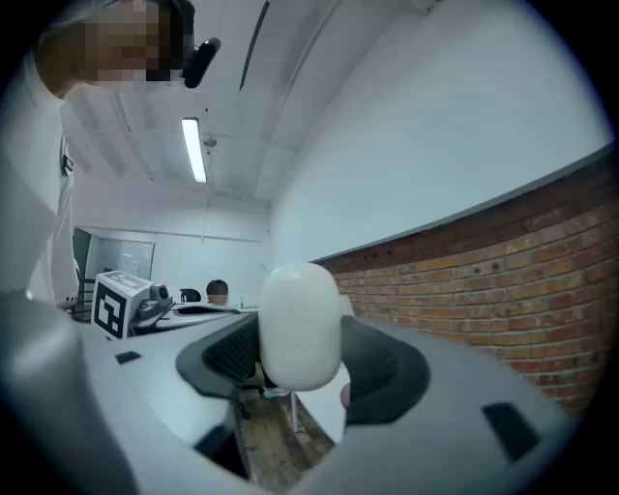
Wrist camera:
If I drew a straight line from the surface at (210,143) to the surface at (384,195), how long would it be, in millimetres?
1845 mm.
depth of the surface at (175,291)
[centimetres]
183.5 cm.
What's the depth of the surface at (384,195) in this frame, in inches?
27.4 in.
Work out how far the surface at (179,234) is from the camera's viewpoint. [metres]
2.075 m.
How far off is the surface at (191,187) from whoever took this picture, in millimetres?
2330 mm.
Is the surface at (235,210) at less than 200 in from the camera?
Yes.
